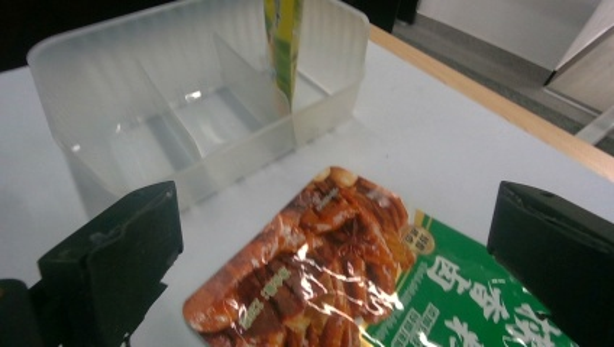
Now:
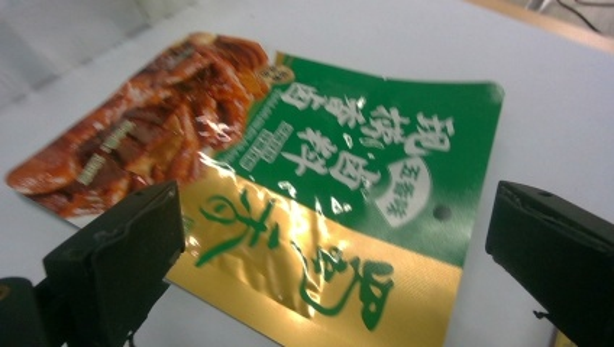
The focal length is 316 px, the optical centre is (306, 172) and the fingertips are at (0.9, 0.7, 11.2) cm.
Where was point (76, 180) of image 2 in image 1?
[237, 321]
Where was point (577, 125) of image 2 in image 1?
out of view
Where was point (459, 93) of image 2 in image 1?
out of view
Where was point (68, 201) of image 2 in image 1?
[231, 345]
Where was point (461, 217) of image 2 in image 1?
out of view
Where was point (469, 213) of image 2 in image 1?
out of view
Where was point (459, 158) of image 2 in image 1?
out of view
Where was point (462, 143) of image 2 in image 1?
out of view
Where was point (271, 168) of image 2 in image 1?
out of view
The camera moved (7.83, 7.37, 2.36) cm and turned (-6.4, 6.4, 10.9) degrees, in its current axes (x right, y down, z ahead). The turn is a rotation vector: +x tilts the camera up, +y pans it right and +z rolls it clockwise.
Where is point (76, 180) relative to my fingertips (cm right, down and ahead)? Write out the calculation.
Same point in image 1: (237, 321)
Lens distortion: small
With the camera's turn undone = (237, 321) rotated by (6.4, -6.4, -10.9) degrees = (229, 296)
Disparity in x = 229 - 76 = 153 px
Pixels from centre = 229 - 306 = -77 px
Depth = (focal length * move right - pixels from centre * move ahead) / disparity = (316 * 7.83 - (-77) * 2.36) / 153 = (2474.28 - (-181.72)) / 153 = 2656 / 153 = 17.4 cm
Right of the camera: about -12.9 cm
Down from the camera: about 0.4 cm
From the fingertips = (right, down, depth) - fingertips = (-12.9, 0.4, 17.4) - (0.9, 0.7, 11.2) = (-13.8, -0.3, 6.2) cm
Between the fingers? no
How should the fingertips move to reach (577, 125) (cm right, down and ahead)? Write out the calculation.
Same point in image 1: out of view, so can't triangulate
Depth by eye: about 18.9 cm
Right of the camera: about 16.4 cm
Down from the camera: about -2.9 cm
From the fingertips = (right, down, depth) - fingertips = (16.4, -2.9, 18.9) - (0.9, 0.7, 11.2) = (15.5, -3.6, 7.7) cm
Between the fingers? no
